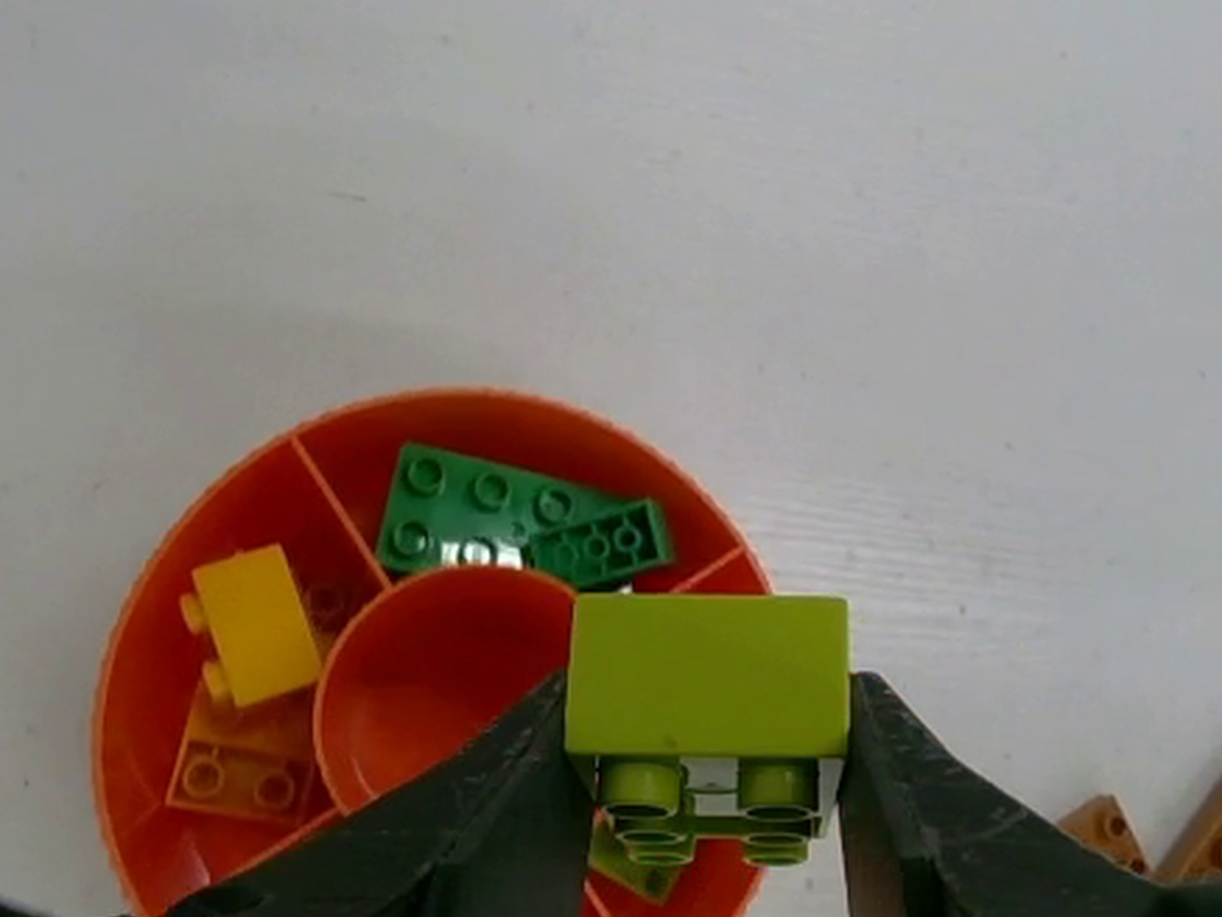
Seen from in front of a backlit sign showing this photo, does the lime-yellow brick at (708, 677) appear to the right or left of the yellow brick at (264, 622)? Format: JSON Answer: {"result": "right"}
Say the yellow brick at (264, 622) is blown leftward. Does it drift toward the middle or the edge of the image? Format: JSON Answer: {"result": "the edge"}
